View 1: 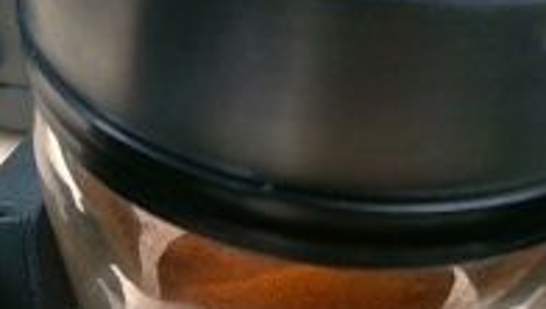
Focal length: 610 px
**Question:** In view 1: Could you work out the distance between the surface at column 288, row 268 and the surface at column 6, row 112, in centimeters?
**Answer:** Approx. 18.8 cm.

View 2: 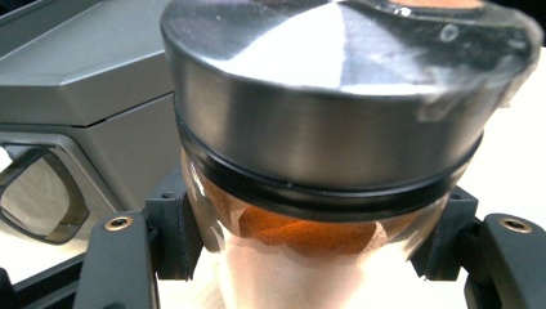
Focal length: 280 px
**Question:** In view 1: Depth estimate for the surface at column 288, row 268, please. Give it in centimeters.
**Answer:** Approx. 5.5 cm.

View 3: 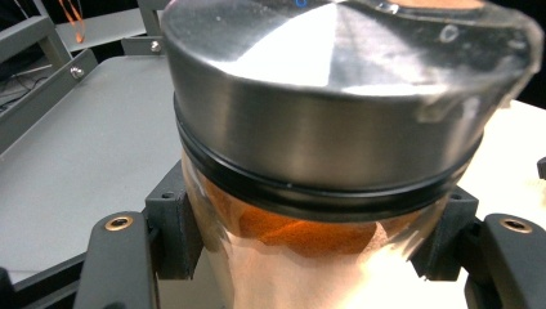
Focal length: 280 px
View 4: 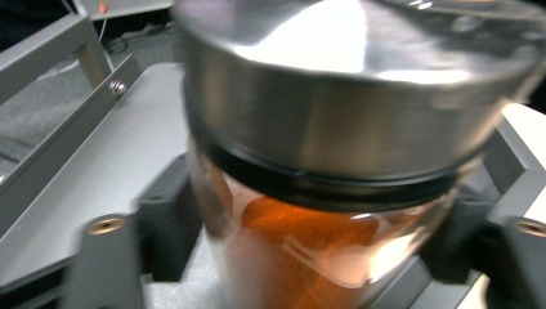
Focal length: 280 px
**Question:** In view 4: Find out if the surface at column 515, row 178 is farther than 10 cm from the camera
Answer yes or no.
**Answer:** Yes.

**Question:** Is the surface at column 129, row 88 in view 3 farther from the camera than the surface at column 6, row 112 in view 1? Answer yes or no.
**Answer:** Yes.

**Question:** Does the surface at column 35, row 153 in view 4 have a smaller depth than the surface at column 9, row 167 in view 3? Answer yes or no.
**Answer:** Yes.

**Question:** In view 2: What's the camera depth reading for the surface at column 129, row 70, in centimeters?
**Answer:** Approx. 12.5 cm.

